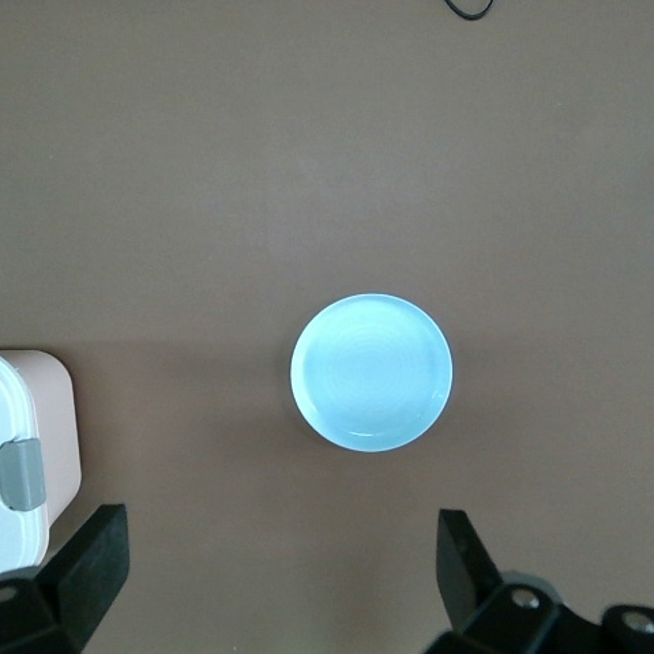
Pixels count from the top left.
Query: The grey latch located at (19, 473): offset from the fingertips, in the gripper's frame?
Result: 10.2 inches to the left, 4.2 inches down, 11.9 inches forward
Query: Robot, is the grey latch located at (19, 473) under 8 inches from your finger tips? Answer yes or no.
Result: no
